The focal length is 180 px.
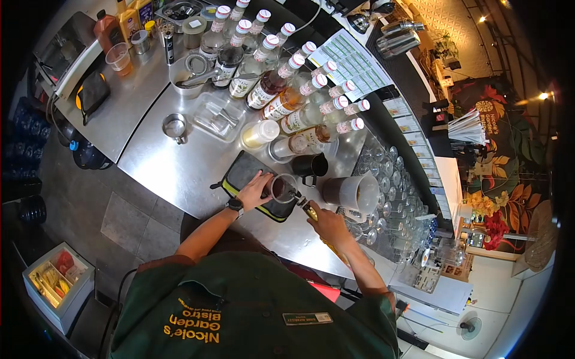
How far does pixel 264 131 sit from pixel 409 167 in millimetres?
1251

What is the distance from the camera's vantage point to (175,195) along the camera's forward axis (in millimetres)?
506

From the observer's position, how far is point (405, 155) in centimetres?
114.0

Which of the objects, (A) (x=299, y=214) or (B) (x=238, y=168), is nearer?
(B) (x=238, y=168)

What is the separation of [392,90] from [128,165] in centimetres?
89.2

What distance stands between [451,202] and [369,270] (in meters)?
1.182

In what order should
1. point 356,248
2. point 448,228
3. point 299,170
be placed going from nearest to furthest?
point 356,248, point 299,170, point 448,228

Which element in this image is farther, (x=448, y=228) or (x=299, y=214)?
(x=448, y=228)

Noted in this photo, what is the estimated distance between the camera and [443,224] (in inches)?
40.53

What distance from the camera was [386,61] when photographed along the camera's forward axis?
0.433 metres

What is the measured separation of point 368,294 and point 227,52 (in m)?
0.723

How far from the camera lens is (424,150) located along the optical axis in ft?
2.012

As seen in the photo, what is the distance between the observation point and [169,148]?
19.83 inches

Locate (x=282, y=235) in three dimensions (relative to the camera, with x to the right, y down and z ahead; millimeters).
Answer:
(-6, 215, 692)

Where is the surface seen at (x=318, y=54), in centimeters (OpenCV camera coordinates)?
(11.4, -41.3, 49.6)

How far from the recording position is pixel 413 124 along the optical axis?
0.537 metres

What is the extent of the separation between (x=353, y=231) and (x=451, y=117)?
28.09 inches

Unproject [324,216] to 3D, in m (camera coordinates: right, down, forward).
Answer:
(0.105, 0.095, 0.459)

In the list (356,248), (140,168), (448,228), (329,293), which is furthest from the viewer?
(448,228)

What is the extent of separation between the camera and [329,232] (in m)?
0.441

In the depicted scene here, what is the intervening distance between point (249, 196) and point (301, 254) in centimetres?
34.3

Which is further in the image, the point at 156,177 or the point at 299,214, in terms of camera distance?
the point at 299,214

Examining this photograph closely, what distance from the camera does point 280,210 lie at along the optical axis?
67.6 centimetres
